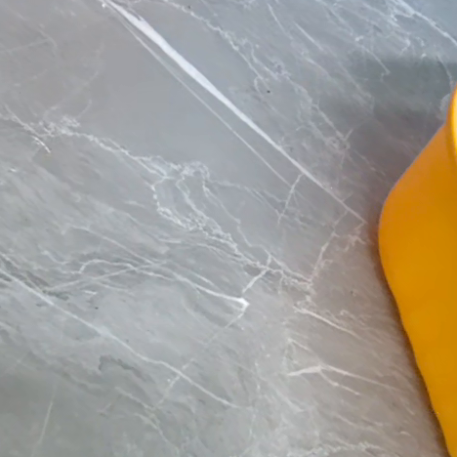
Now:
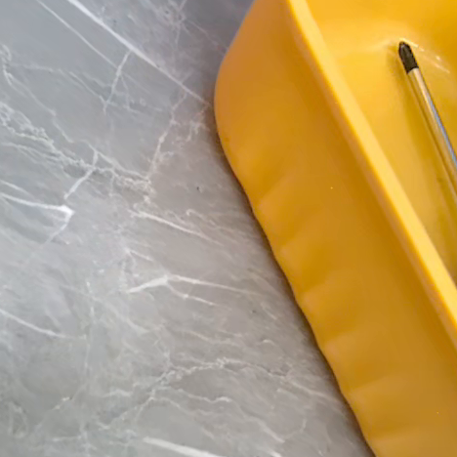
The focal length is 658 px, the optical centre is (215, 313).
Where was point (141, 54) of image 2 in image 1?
[311, 176]
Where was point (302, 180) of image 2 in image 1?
[448, 295]
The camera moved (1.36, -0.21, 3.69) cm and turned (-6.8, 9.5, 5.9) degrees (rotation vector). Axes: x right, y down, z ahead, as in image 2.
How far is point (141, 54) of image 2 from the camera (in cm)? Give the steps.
In image 1: (311, 176)
Lens distortion: small, but non-square pixels can throw off triangulation
Depth by eye ≈ 22.5 cm
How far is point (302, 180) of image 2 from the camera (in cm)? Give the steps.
In image 1: (448, 295)
Lens distortion: small, but non-square pixels can throw off triangulation
Depth by eye ≈ 18.6 cm
